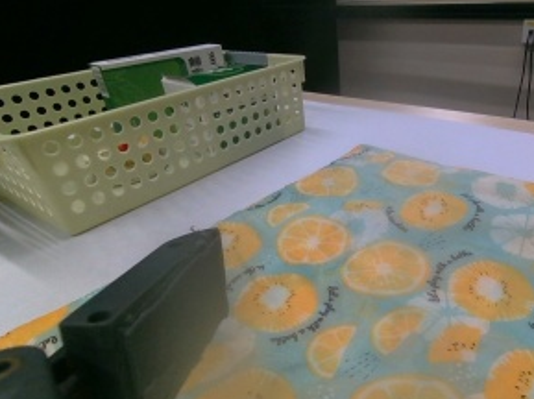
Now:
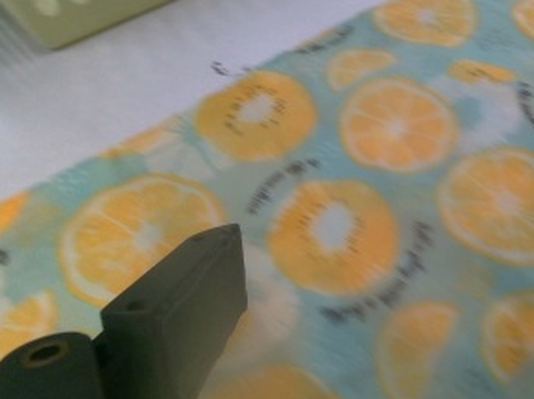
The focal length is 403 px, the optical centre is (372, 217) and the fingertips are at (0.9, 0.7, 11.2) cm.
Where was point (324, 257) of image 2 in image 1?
[271, 313]
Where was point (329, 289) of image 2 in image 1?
[275, 328]
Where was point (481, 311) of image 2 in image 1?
[371, 323]
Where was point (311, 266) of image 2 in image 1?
[262, 319]
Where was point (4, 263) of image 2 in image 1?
[55, 343]
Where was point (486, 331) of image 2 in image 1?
[374, 333]
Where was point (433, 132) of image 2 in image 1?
[336, 240]
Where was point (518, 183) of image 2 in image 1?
[390, 257]
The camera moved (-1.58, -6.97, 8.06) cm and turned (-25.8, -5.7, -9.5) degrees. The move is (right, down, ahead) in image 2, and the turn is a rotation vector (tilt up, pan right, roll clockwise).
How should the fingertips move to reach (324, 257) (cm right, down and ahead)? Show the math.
Match in image 1: (271, 313)
Lens distortion: small
With the camera's turn undone = (271, 313) rotated by (25.8, 5.7, 9.5) degrees = (314, 114)
Disparity in y = 114 - 257 = -143 px
Pixels from centre = 114 - 217 = -103 px
Depth = (focal length * move down - pixels from centre * move ahead) / disparity = (403 * (-6.97) - (-103) * 8.06) / (-143) = (-2808.91 - (-830.18)) / (-143) = -1978.73 / (-143) = 13.8 cm
Right of the camera = (x - centre x) * depth / focal length = (324 - 372) * 13.8 / 403 = -1.6 cm
Down from the camera = (y - centre y) * depth / focal length = (257 - 217) * 13.8 / 403 = 1.4 cm
Offset = (right, down, depth) - fingertips = (-1.6, 1.4, 13.8) - (0.9, 0.7, 11.2) = (-2.5, 0.7, 2.6) cm
Is that point where the fingertips would close? no
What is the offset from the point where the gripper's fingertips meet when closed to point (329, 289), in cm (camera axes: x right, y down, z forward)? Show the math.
Match in image 1: (275, 328)
Lens distortion: small
With the camera's turn undone = (275, 328) rotated by (25.8, 5.7, 9.5) degrees = (317, 130)
Disparity in y = 130 - 289 = -159 px
Pixels from centre = 130 - 217 = -87 px
Depth = (focal length * move down - pixels from centre * move ahead) / disparity = (403 * (-6.97) - (-87) * 8.06) / (-159) = (-2808.91 - (-701.22)) / (-159) = -2107.69 / (-159) = 13.3 cm
Right of the camera = (x - centre x) * depth / focal length = (329 - 372) * 13.3 / 403 = -1.4 cm
Down from the camera = (y - centre y) * depth / focal length = (289 - 217) * 13.3 / 403 = 2.4 cm
Offset = (right, down, depth) - fingertips = (-1.4, 2.4, 13.3) - (0.9, 0.7, 11.2) = (-2.3, 1.7, 2.1) cm
Is that point where the fingertips would close? no
